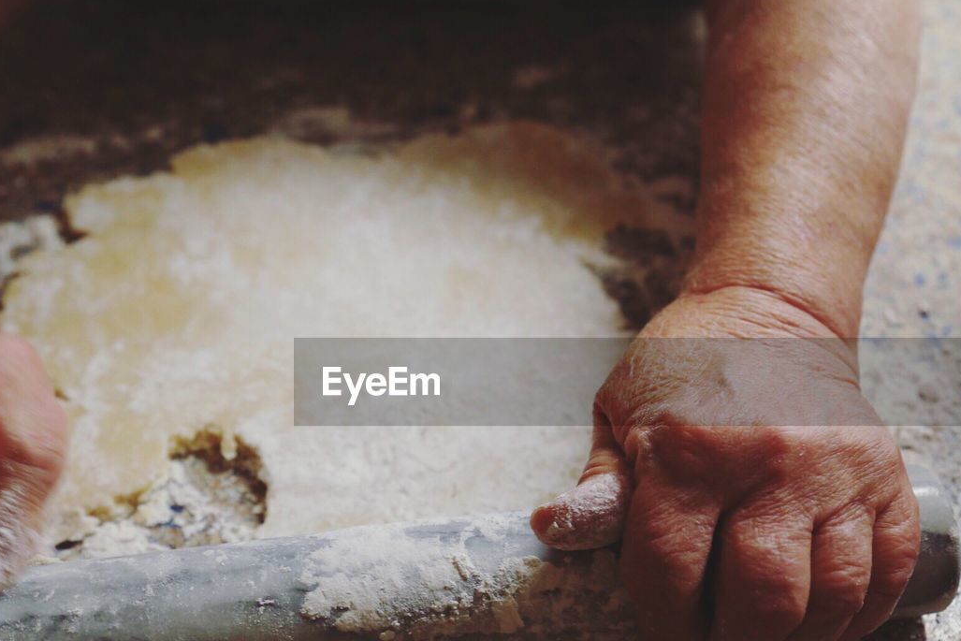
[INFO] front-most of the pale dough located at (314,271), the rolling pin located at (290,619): The rolling pin.
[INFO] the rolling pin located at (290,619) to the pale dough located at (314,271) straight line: 21 cm.
